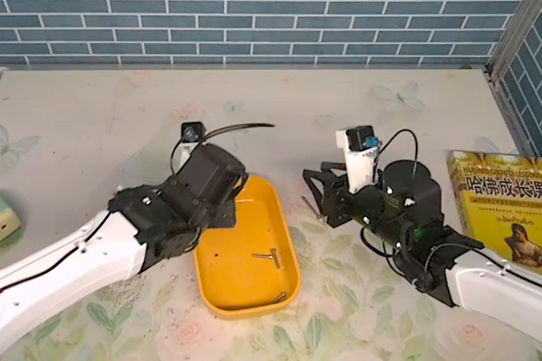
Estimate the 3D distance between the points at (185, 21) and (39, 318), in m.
0.796
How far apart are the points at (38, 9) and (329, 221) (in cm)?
76.5
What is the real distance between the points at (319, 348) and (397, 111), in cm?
54.7
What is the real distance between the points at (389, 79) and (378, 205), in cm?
56.7
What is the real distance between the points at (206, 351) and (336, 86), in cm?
63.5
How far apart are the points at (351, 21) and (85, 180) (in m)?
0.656
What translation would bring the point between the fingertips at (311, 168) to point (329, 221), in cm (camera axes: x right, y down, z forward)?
1.2, 6.7, -8.6
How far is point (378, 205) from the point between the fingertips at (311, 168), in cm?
14.8
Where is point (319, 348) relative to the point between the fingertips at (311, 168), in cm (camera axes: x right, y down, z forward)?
1.1, 28.3, -1.2
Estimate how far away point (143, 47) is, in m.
1.230
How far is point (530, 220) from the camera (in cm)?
95.6
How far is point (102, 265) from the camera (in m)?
0.517
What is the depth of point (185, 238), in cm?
59.6
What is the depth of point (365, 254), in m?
0.946
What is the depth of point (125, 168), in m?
1.058
